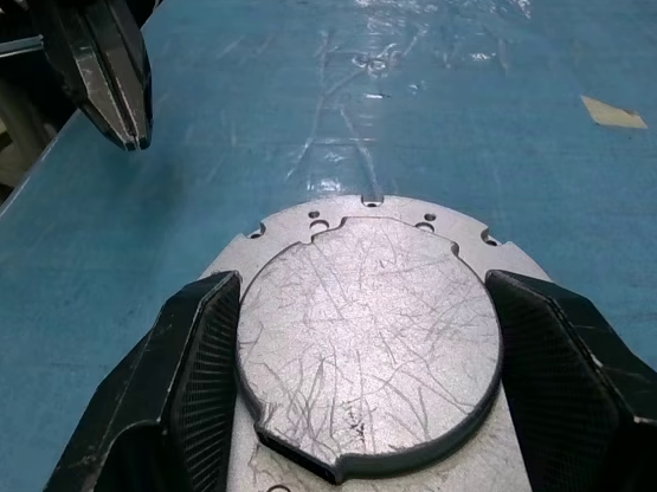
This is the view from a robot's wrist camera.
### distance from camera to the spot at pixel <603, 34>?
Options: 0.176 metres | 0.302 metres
0.302 metres

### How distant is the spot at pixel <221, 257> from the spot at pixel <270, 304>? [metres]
0.024 metres

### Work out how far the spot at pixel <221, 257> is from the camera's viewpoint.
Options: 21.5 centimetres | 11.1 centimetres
11.1 centimetres

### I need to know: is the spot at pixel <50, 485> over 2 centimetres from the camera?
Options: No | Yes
Yes

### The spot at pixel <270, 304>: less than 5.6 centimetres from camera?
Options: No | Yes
No

